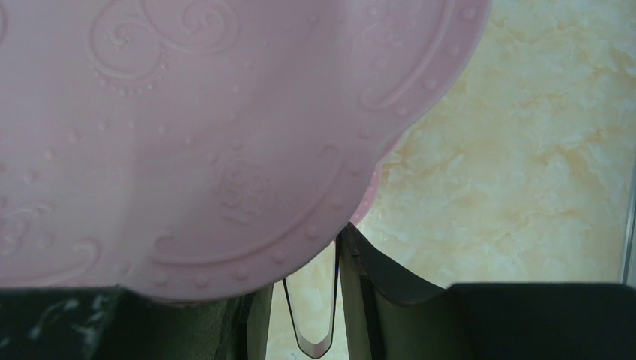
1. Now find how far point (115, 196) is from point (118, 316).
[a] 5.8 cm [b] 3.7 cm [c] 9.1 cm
b
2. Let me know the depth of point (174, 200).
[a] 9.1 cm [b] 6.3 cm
b
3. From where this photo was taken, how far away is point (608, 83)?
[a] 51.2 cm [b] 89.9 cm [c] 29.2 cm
c
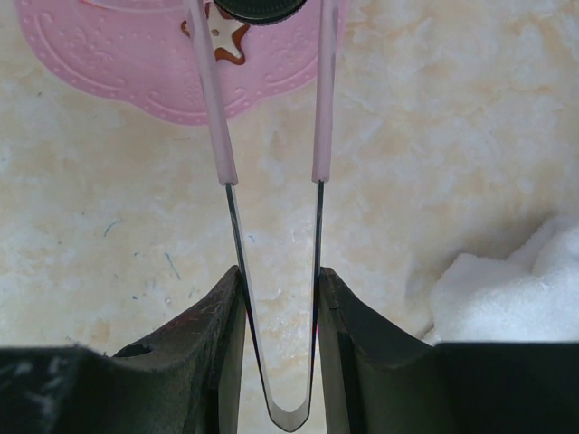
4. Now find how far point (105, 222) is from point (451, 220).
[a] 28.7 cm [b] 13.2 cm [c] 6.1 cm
a
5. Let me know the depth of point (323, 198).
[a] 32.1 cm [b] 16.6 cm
a
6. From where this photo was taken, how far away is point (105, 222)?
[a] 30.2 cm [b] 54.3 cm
a
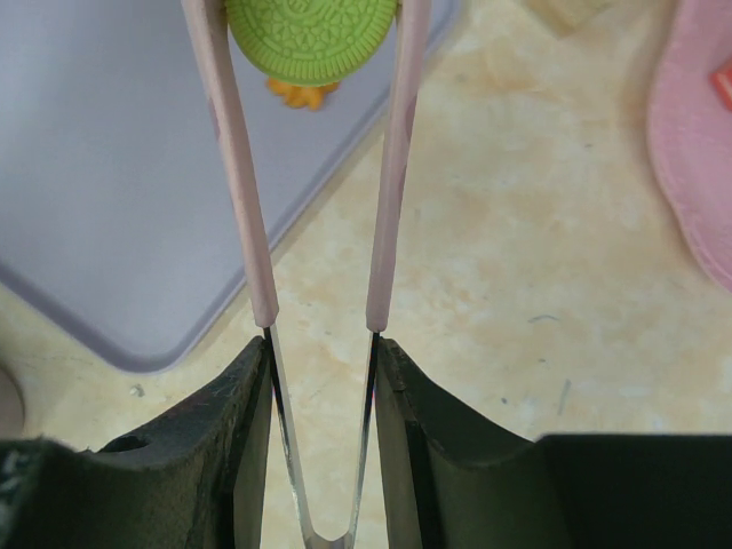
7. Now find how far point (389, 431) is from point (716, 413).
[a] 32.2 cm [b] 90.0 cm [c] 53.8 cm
a
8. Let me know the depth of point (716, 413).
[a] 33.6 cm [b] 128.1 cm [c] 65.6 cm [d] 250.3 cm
a
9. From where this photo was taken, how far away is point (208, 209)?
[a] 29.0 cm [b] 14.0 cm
a
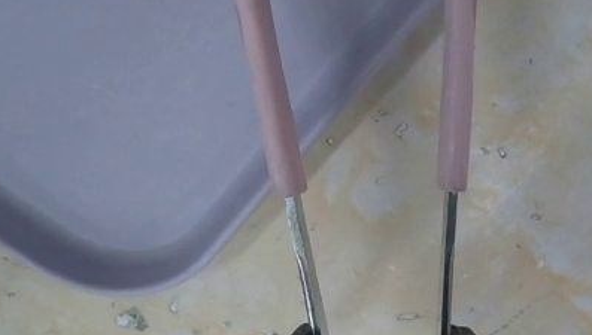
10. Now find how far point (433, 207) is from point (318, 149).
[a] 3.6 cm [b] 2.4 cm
a
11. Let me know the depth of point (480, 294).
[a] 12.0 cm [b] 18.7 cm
b
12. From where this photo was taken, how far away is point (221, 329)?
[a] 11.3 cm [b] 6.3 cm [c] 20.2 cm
c
